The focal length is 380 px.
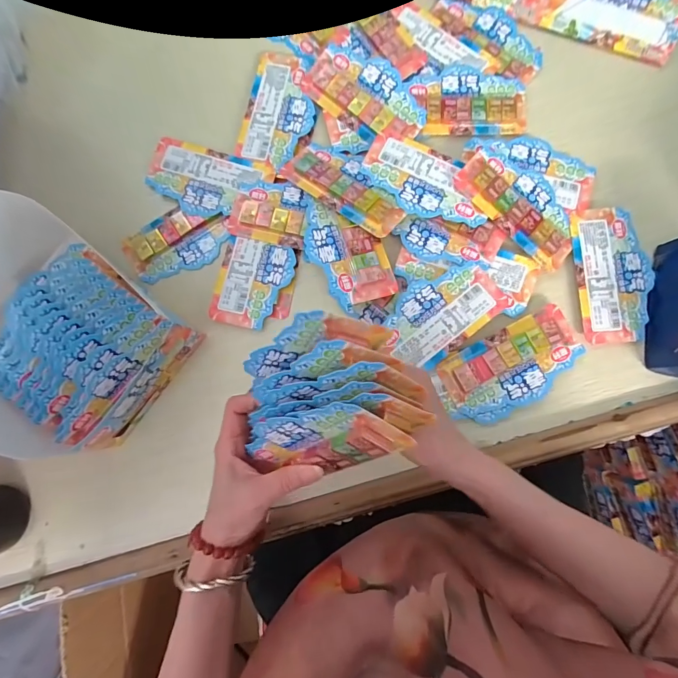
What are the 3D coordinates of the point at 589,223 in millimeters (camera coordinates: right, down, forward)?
(274, -127, 416)

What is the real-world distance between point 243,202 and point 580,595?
470 mm

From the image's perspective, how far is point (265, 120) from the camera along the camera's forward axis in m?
0.44

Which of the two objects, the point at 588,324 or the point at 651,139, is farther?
the point at 651,139

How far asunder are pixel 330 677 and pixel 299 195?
1.362ft

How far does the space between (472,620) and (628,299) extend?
14.41 inches

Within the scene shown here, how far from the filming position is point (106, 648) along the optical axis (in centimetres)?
65.4

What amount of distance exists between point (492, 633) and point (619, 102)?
56.8 cm

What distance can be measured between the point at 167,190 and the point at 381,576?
44.0cm

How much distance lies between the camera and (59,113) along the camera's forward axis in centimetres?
48.5

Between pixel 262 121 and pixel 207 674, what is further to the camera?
pixel 262 121

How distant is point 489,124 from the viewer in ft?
1.42

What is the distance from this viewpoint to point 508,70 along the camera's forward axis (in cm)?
43.7

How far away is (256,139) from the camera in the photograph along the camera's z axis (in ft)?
1.45

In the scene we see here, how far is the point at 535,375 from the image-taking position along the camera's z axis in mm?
396

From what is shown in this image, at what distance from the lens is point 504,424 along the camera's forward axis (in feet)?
1.30

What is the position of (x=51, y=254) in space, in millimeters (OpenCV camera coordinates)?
(-327, -96, 434)

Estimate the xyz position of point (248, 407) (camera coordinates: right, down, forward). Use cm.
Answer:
(-7.3, 5.5, 30.6)

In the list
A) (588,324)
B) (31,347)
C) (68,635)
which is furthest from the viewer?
(68,635)

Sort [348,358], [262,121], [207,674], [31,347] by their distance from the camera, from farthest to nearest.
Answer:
[262,121] > [31,347] > [207,674] > [348,358]

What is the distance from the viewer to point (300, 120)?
17.38 inches

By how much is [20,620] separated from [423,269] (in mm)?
1118

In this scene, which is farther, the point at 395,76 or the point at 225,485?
the point at 395,76
